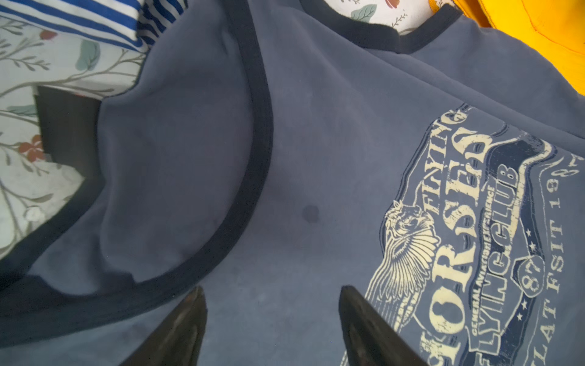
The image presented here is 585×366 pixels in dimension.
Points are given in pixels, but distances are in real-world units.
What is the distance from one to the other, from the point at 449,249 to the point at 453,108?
0.115m

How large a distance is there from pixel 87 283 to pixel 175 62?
0.141m

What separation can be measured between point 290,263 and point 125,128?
13.9 cm

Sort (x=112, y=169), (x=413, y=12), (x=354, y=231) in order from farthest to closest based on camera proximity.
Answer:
(x=413, y=12)
(x=354, y=231)
(x=112, y=169)

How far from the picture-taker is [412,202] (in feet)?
0.549

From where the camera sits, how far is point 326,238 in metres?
0.152

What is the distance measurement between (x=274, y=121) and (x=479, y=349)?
0.796 ft

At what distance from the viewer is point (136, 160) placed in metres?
0.133

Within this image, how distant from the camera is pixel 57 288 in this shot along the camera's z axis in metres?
0.120

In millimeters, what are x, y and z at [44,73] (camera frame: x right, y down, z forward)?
(-144, -63, 126)

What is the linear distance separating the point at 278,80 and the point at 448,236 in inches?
7.26

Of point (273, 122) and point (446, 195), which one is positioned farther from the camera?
point (446, 195)

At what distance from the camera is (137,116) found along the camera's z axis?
134 mm

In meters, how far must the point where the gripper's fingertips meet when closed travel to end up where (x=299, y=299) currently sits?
0.061

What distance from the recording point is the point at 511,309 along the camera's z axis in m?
0.179

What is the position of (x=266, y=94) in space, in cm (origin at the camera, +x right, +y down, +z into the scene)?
(-0.7, -5.9, 14.9)

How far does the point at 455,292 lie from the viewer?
0.171m

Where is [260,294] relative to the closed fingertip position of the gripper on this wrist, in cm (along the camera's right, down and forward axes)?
(-1.1, 2.2, 4.7)

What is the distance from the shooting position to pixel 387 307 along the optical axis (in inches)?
6.21

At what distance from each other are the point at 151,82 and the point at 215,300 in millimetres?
141

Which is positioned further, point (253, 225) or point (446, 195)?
point (446, 195)

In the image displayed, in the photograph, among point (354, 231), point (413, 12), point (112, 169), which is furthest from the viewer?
point (413, 12)

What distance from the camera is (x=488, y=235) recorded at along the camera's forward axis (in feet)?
0.589

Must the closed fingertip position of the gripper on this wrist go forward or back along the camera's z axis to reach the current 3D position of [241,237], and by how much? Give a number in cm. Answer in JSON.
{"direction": "forward", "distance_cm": 4.7}

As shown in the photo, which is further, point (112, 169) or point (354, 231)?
point (354, 231)

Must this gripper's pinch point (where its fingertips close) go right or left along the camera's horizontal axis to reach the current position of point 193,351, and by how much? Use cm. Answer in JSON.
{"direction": "left", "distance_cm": 3.1}

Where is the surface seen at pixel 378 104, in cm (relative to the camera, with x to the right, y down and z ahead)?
(8.3, -5.9, 16.8)
